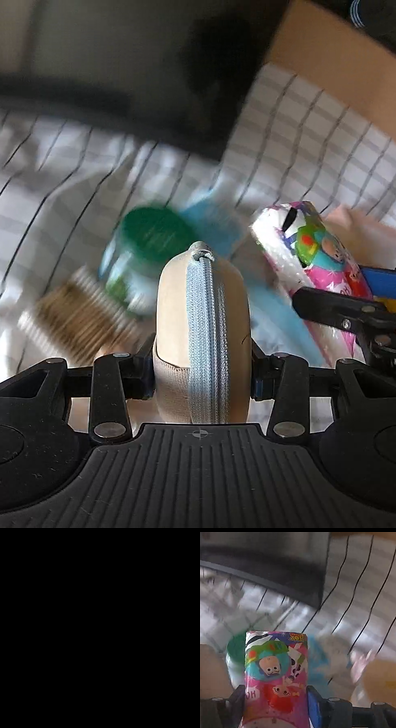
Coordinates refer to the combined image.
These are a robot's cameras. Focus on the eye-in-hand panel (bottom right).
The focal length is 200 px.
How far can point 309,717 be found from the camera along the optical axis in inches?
4.30

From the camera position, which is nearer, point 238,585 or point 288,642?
point 288,642

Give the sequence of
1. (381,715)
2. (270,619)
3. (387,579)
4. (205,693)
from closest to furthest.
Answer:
(381,715), (205,693), (387,579), (270,619)

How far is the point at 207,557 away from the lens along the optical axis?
1.462 ft

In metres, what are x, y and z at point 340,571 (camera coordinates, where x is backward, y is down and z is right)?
(-0.409, -0.122, 0.090)

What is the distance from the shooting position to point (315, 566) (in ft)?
0.96

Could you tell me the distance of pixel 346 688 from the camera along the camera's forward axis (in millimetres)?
322

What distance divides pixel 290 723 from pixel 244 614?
320mm

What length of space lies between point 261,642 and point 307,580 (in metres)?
0.20

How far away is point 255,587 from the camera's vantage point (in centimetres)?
48.2

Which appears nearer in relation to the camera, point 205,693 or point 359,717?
point 359,717

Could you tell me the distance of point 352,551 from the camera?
384mm

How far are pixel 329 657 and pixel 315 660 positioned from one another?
0.02 meters

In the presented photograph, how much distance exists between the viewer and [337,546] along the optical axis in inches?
15.55

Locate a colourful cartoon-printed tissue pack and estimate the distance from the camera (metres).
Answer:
(277, 671), 0.123 metres

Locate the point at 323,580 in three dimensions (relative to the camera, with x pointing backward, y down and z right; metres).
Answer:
(-0.296, -0.073, 0.039)

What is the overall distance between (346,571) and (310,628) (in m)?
0.14

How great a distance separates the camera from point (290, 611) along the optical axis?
41.5 centimetres
